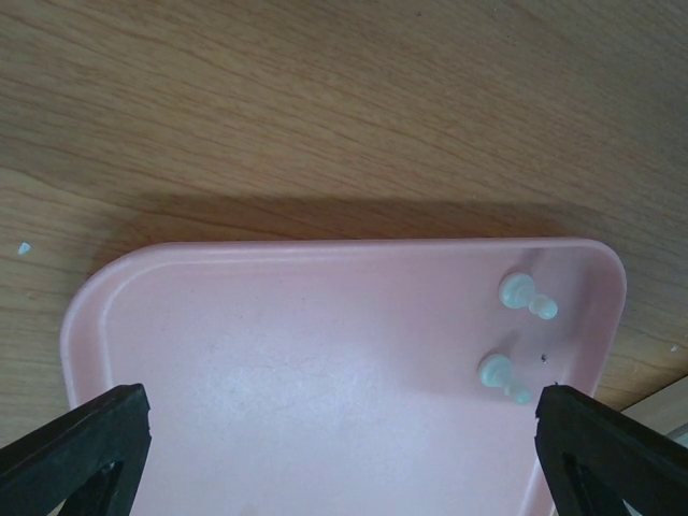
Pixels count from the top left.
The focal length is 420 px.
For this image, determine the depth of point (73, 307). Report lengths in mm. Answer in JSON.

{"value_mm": 125}

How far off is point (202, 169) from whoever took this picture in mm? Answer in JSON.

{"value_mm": 131}

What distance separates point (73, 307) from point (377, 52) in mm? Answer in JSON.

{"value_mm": 123}

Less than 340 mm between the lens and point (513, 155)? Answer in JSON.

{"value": true}

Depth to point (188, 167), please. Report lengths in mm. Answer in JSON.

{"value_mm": 130}

